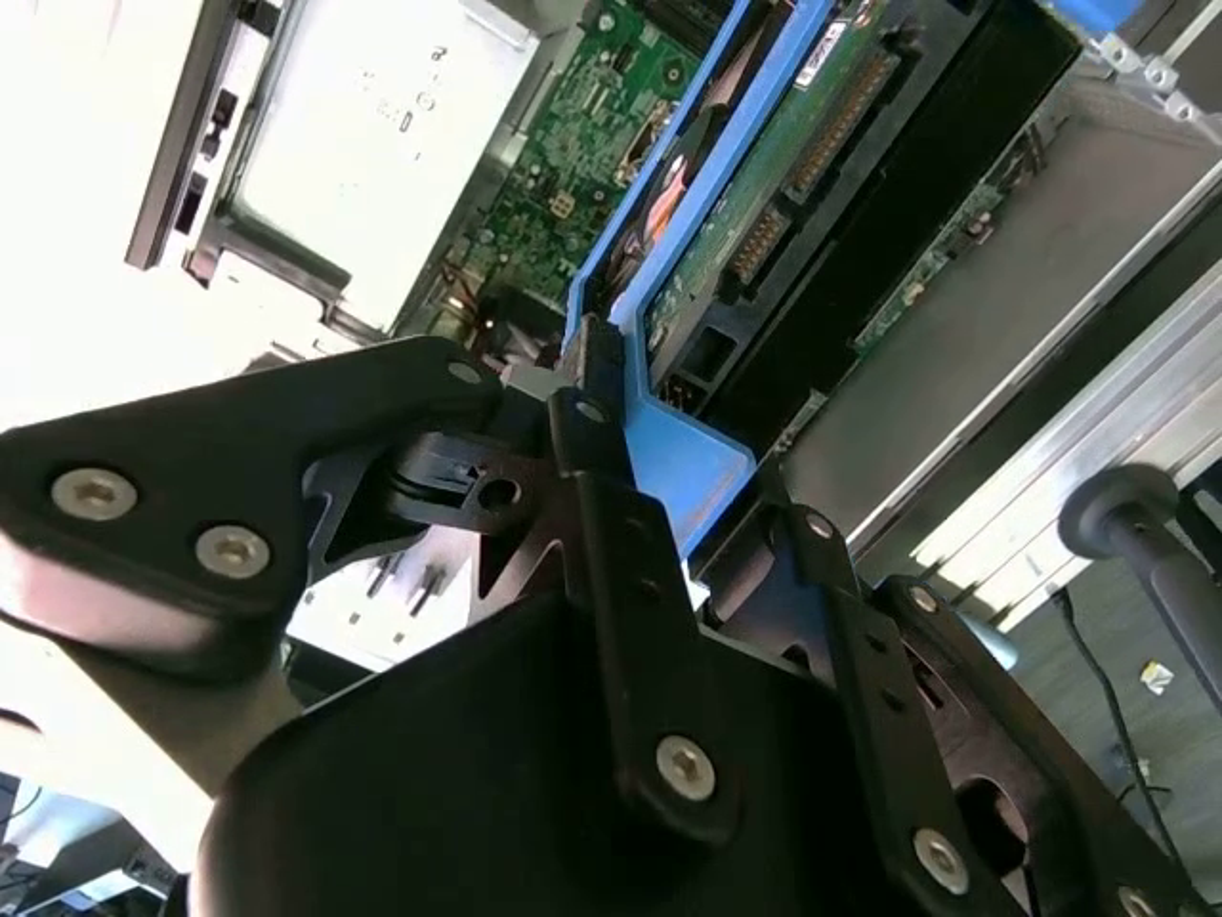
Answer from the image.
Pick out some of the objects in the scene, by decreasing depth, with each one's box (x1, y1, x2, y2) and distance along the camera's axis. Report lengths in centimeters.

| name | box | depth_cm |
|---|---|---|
| green circuit board | [449, 0, 699, 313] | 39.9 |
| green circuit board | [645, 2, 897, 353] | 11.7 |

